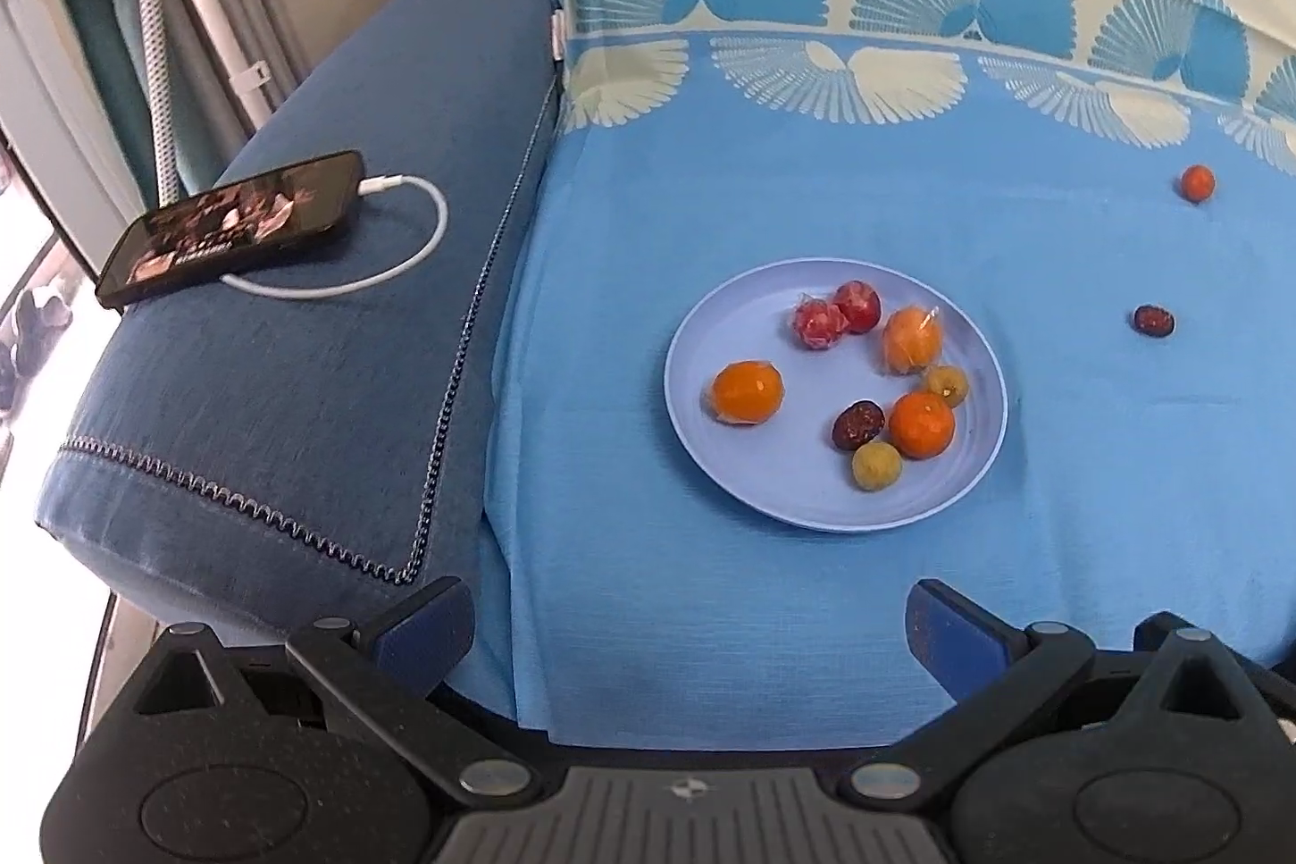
For a two-finger grasp, how wide is the lone orange tangerine?
1: 0.06 metres
2: 0.04 metres
3: 0.02 metres
4: 0.03 metres
-> 2
What's the length of the vector from the denim-blue armrest @ (295, 399) to the dark red jujube @ (859, 423)?
1: 1.66 metres
2: 0.50 metres
3: 0.28 metres
4: 0.91 metres
-> 3
Find the distance between the denim-blue armrest and the camera.
1: 0.38 metres
2: 0.24 metres
3: 0.16 metres
4: 0.59 metres
-> 2
Which one's nearer, the blue sheet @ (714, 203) or the dark red jujube?
1: the dark red jujube
2: the blue sheet
-> 1
